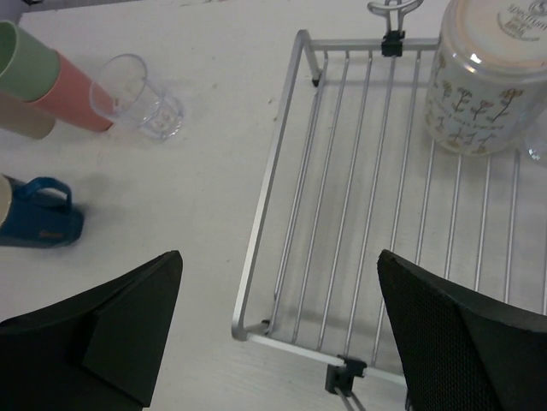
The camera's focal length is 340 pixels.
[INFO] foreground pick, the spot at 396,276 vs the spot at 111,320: spot at 111,320
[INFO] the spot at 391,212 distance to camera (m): 0.349
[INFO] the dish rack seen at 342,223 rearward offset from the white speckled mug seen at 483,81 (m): 0.159
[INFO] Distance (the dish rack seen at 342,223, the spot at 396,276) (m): 0.235
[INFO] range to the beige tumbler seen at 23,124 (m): 0.502
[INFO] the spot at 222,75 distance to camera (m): 0.458
